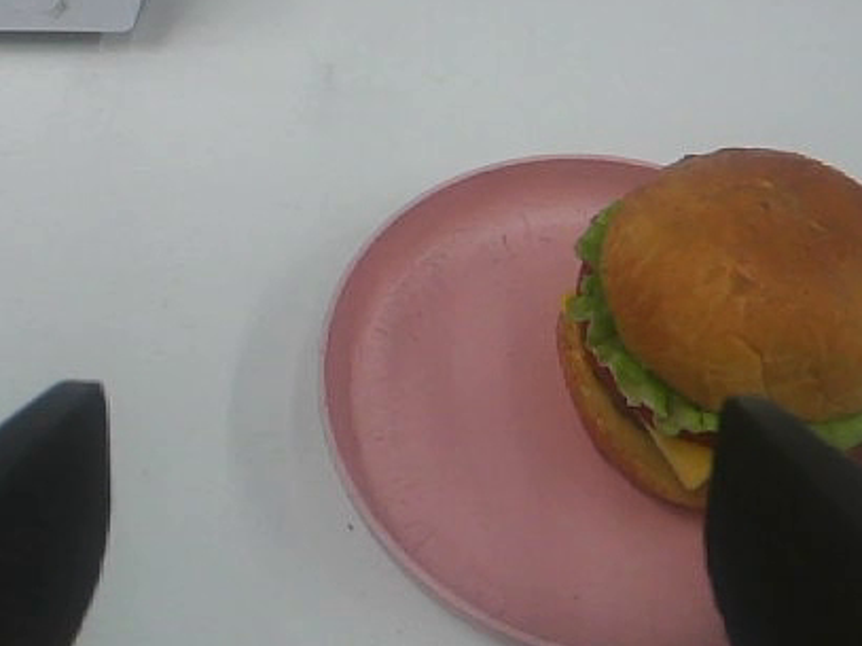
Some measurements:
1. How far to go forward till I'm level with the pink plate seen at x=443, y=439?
22.3 cm
